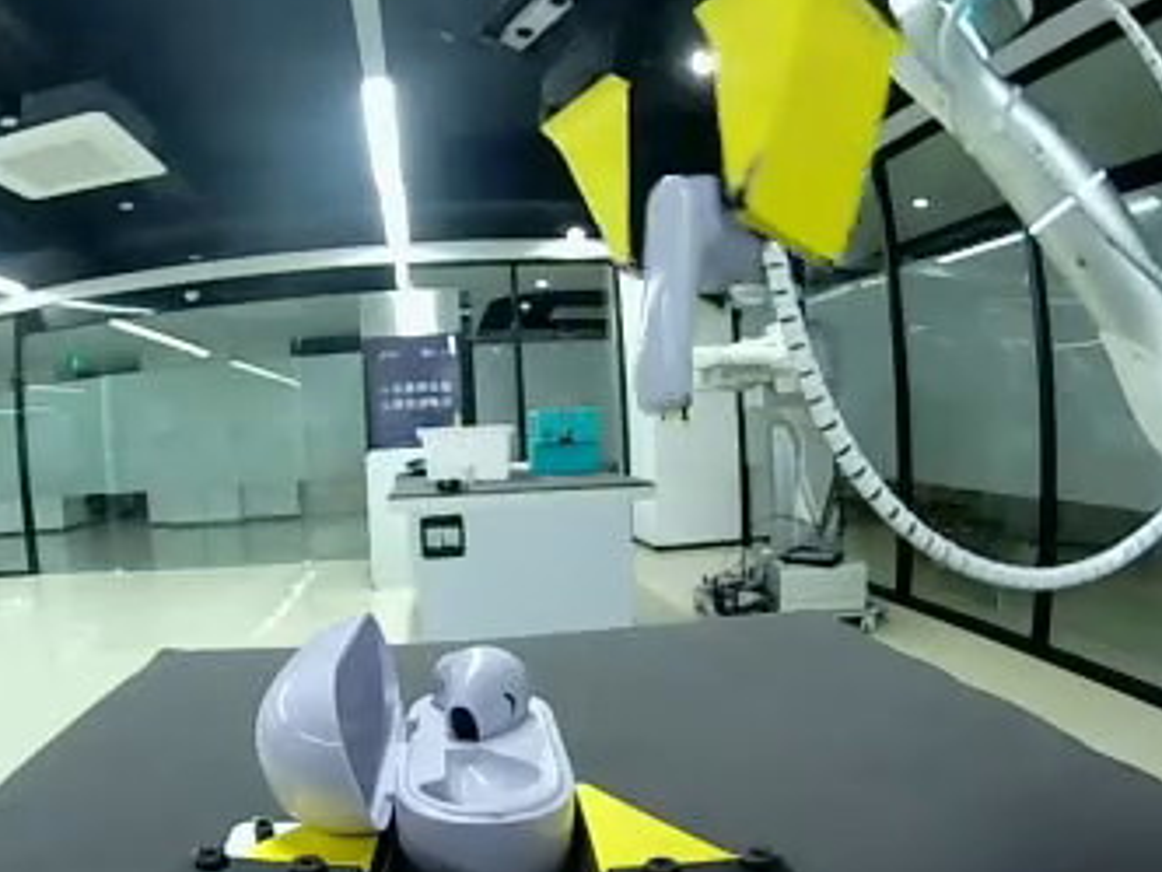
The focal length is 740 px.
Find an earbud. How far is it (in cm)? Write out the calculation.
Pixel: (477, 681)
Opposite edges: (432, 693), (526, 693)
Apparent span = 526 − 432 = 94 px
True span ≈ 1.5 cm
Distance = focal length × true span ÷ apparent span = 740 × 1.5 ÷ 94 = 11.8 cm
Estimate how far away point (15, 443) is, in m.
4.55
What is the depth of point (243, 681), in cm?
63.7
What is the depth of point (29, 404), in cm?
456.0
